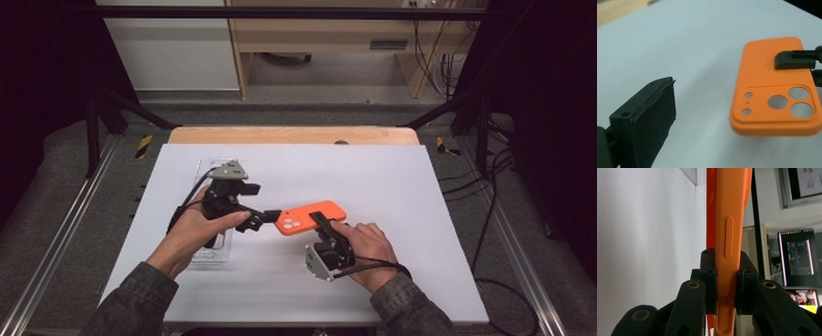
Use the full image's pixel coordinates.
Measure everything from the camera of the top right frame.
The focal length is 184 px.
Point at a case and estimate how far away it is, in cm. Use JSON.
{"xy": [775, 88], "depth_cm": 17.1}
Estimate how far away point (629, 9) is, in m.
0.415
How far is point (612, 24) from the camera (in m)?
0.349
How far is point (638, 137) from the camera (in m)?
0.063
